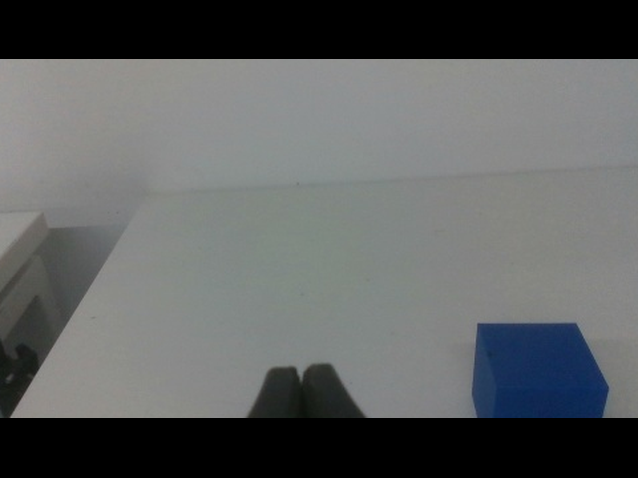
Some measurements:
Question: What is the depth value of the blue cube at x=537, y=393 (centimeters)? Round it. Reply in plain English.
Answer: The blue cube at x=537, y=393 sits about 28 cm away.

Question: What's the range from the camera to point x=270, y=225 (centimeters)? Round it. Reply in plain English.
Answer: I'd estimate 55 cm.

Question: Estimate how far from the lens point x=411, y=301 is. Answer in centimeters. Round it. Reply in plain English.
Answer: 43 cm.

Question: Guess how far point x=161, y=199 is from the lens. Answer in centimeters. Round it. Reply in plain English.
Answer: Depth: 62 cm.

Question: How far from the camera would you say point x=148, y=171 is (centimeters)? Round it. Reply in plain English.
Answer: About 62 cm.

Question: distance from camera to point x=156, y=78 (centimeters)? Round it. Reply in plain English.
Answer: I'd estimate 58 cm.

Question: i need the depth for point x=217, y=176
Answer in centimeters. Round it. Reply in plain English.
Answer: Roughly 62 cm from the viewpoint.

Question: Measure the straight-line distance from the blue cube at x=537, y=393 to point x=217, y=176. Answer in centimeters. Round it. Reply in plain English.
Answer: Just about 42 cm.

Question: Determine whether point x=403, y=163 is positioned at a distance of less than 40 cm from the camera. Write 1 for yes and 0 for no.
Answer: 0

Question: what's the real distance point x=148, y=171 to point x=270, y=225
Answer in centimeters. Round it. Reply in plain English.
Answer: 16 cm

